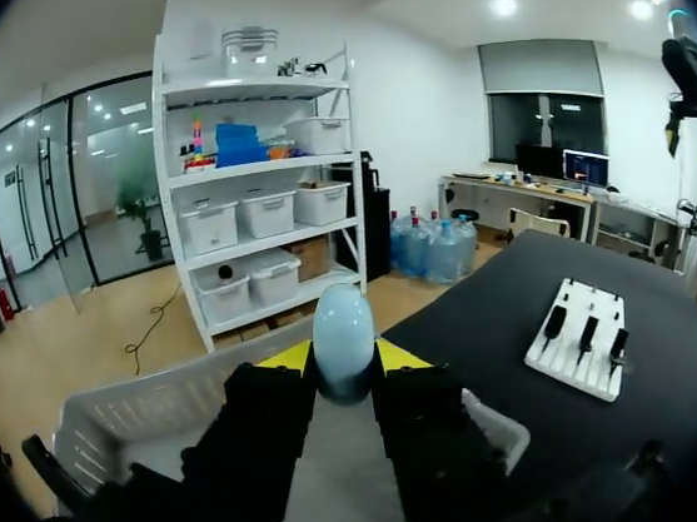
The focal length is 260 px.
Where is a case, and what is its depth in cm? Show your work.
Pixel: (343, 338)
Opposite edges: (311, 346), (374, 343)
Size in the image = √((374 − 311)² + (346 − 343)²) = 63 px
Real size ≈ 2.5 cm
Depth = focal length × real size ÷ size in the image = 260 × 2.5 ÷ 63 = 10.3 cm
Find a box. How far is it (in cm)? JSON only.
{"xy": [155, 419], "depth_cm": 17.4}
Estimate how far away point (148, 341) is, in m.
1.365
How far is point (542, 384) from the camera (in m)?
0.212
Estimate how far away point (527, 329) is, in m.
0.312
